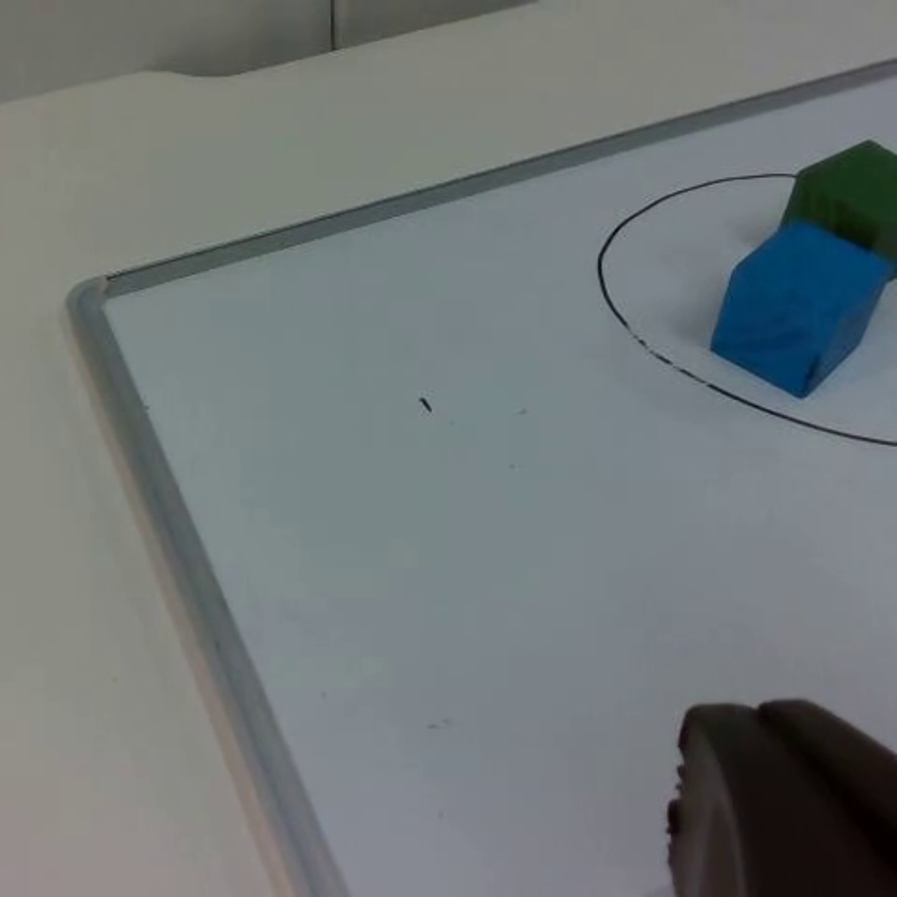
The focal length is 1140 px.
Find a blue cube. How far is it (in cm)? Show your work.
Location: (798, 303)
Edges: (761, 376), (833, 234)
Size in the image = sqrt((833 - 761)^2 + (376 - 234)^2) = 159 px
Physical size ≈ 6.8 cm
Distance = focal length * physical size / size in the image = 1140 * 6.8 / 159 = 48.8 cm
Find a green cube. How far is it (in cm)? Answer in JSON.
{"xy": [845, 195], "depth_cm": 53.7}
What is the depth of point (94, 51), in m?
0.73
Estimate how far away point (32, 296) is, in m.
0.59
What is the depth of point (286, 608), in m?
0.46
